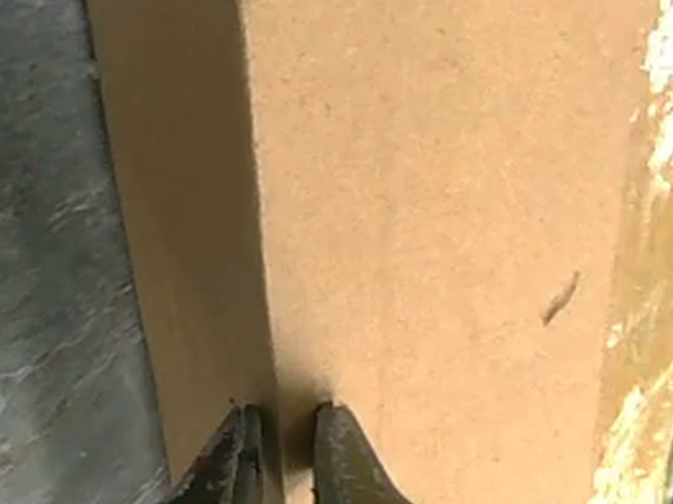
### Does the surface at (223, 392) or the surface at (333, 252) sit farther from the camera? Answer in a sentence.
The surface at (223, 392) lies farther out.

### How far would I have to move to get from the surface at (198, 318) to the surface at (241, 98) in a straight line (mm)? No need to be exact. Tell me briefly.
Straight line: 46 millimeters.

### For this image, determine the depth of the surface at (630, 451). Report lengths in mm. No need to be exact. Answer in a sentence.
It's 201 millimeters away.

### The surface at (223, 392) is how far from the surface at (37, 216) (mm)? No need to be exact. Tell me briefly.
Best guess: 40 millimeters.

### Can you tell me which is farther away, the surface at (198, 318) or the surface at (241, 98)? Answer in a sentence.
The farther one is the surface at (198, 318).

### What's the distance to the surface at (8, 305) from the camera position (mm)? No need to be exact. Answer in a sentence.
It's roughly 156 millimeters from the lens.

### How far back from the lens is the surface at (37, 216) (mm)? No need to be exact. Answer in a sentence.
I'd estimate 156 millimeters.

